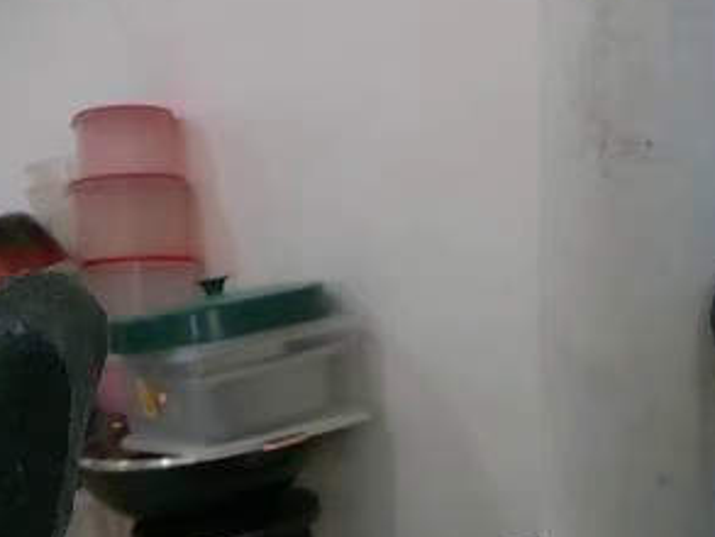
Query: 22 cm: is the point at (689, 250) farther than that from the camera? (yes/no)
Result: no
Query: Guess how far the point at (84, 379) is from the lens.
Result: ~9.2 cm
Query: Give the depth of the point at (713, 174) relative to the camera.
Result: ~9.6 cm
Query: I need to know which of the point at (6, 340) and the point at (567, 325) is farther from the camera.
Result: the point at (567, 325)
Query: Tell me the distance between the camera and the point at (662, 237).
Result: ~9.8 cm
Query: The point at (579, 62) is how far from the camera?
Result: ~10.0 cm
